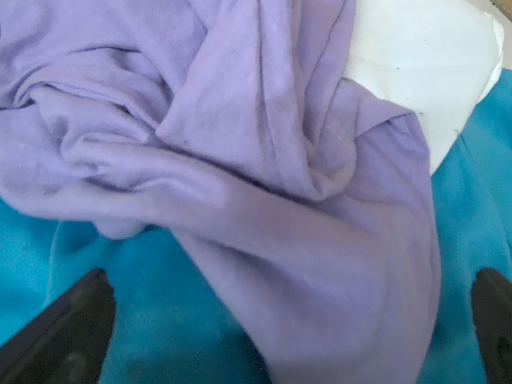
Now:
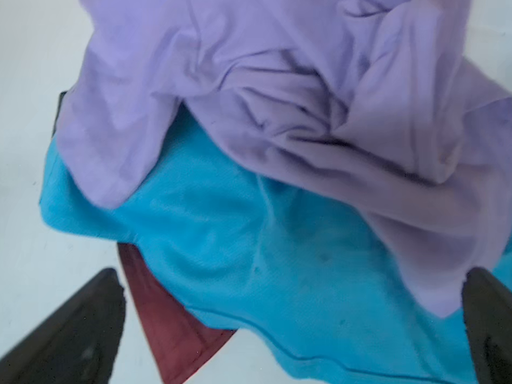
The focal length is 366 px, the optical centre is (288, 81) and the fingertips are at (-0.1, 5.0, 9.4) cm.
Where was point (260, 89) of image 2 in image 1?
[61, 82]
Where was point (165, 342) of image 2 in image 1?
out of view
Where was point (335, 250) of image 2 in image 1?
[154, 348]
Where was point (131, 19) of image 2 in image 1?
out of view
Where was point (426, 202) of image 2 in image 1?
[296, 220]
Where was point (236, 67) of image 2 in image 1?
[41, 67]
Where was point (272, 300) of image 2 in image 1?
out of view
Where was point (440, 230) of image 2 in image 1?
[315, 267]
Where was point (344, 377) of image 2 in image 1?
out of view
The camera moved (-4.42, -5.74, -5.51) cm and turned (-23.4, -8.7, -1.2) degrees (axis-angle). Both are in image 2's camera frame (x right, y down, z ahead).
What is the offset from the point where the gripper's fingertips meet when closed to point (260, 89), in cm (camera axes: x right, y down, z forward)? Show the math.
Match in image 1: (61, 82)
Lens distortion: small
Without the rotation = (61, 82) rotated by (23.4, 8.7, 1.2) degrees = (118, -74)
Disparity in y = -74 - 89 = -163 px
Pixels from centre = -74 - 81 = -155 px
Depth = (focal length · move down - pixels from centre · move ahead) / disparity = (366 · (-5.74) - (-155) · (-5.51)) / (-163) = (-2100.84 - 854.05) / (-163) = -2954.89 / (-163) = 18.1 cm
Right of the camera = (x - centre x) · depth / focal length = (260 - 288) · 18.1 / 366 = -1.4 cm
Down from the camera = (y - centre y) · depth / focal length = (89 - 81) · 18.1 / 366 = 0.4 cm
From the fingertips = (right, down, depth) - fingertips = (-1.4, 0.4, 18.1) - (-0.1, 5.0, 9.4) = (-1.3, -4.6, 8.7) cm
Would the fingertips close on that exact spot? no
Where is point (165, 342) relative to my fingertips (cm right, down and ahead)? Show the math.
Match in image 1: out of view, so can't triangulate
Depth ≈ 23.4 cm
Right of the camera ≈ -7.9 cm
Down from the camera ≈ 15.7 cm
From the fingertips = (right, down, depth) - fingertips = (-7.9, 15.7, 23.4) - (-0.1, 5.0, 9.4) = (-7.8, 10.7, 14.0) cm
Would the fingertips close on that exact spot? no
